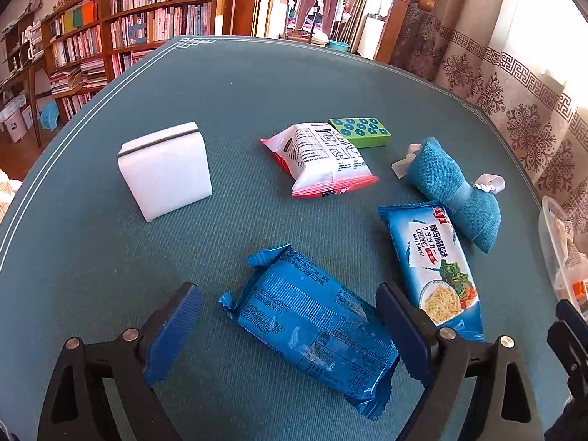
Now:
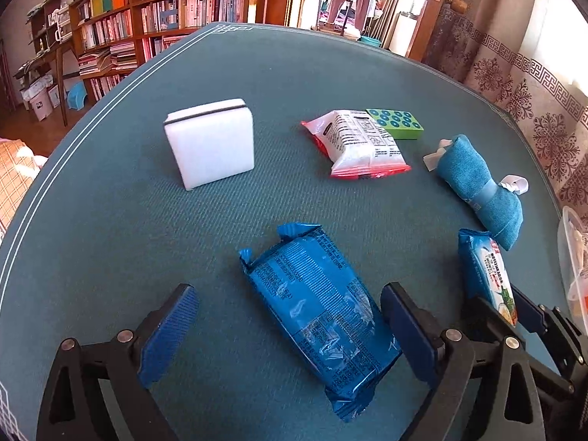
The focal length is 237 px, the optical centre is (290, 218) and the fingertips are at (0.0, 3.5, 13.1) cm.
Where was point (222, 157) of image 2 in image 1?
[178, 185]
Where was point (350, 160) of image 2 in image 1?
[312, 177]
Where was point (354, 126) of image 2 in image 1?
[315, 140]
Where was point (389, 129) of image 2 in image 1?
[354, 139]
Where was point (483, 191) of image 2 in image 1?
[457, 195]
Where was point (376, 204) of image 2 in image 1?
[344, 220]
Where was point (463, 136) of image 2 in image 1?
[433, 140]
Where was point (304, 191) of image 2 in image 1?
[265, 214]
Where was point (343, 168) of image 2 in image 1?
[304, 187]
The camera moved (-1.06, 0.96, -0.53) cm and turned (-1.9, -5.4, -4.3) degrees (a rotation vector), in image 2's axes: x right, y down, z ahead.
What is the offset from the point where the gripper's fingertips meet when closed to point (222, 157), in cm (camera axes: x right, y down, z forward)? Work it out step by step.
In image 1: (178, 185)
Lens distortion: too large to triangulate
Depth ≈ 14.2 cm
Right of the camera ≈ -4.3 cm
Down from the camera ≈ -3.8 cm
From the fingertips = (right, down, depth) - fingertips = (-4.3, -3.8, 14.2) - (0.0, 3.5, 13.1) = (-4.3, -7.3, 1.1) cm
Would closing now pinch that exact spot? no
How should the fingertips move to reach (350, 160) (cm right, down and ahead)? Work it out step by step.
In image 1: (312, 177)
Lens distortion: too large to triangulate
Depth ≈ 15.2 cm
Right of the camera ≈ 4.1 cm
Down from the camera ≈ -3.9 cm
From the fingertips = (right, down, depth) - fingertips = (4.1, -3.9, 15.2) - (0.0, 3.5, 13.1) = (4.1, -7.4, 2.1) cm
Would closing now pinch that exact spot? no
